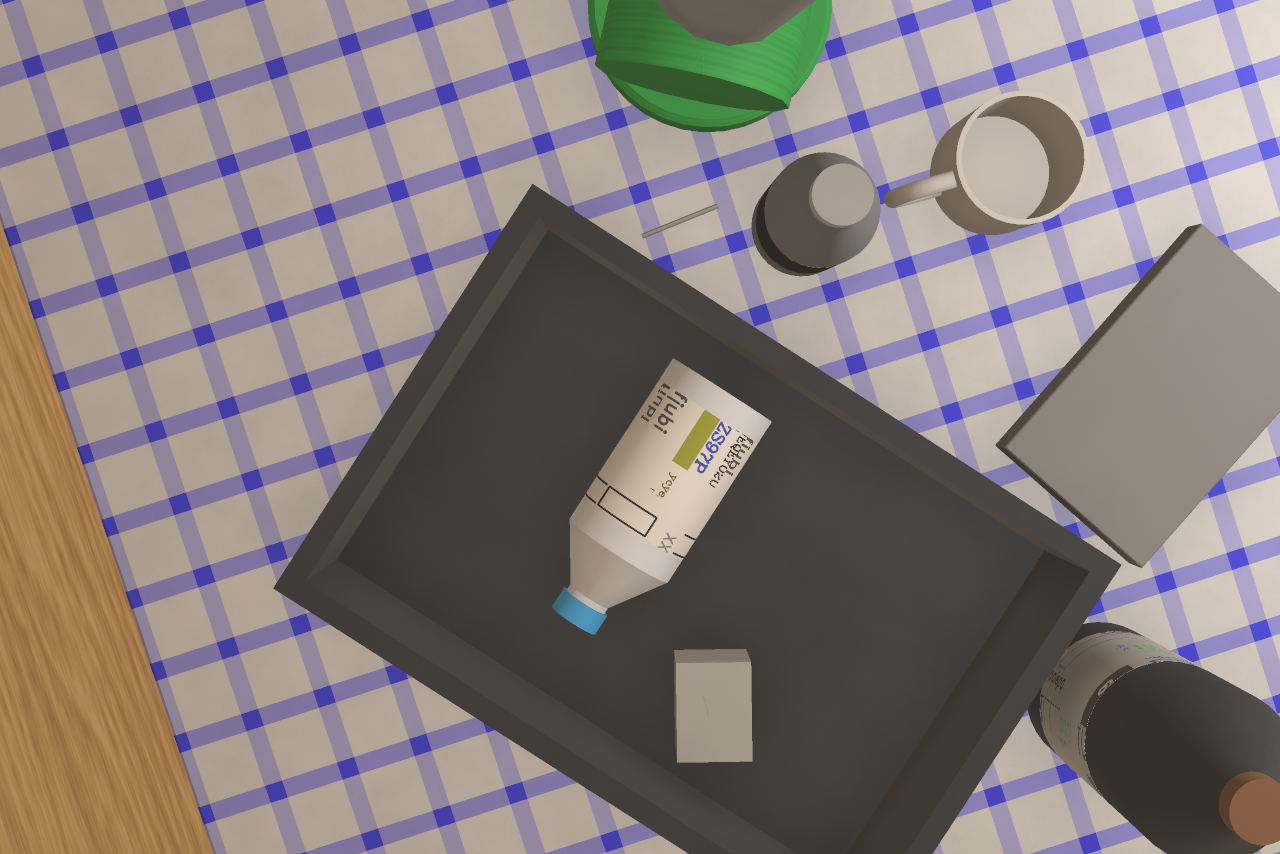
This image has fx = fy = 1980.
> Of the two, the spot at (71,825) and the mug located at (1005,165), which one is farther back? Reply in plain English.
Of the spot at (71,825) and the mug located at (1005,165), the more remote from the camera is the spot at (71,825).
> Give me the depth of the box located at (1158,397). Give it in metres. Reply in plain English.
The box located at (1158,397) sits 1.162 m from the camera.
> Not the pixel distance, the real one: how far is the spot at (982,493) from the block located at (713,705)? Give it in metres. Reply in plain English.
Going straight from the spot at (982,493) to the block located at (713,705) covers 0.202 m.
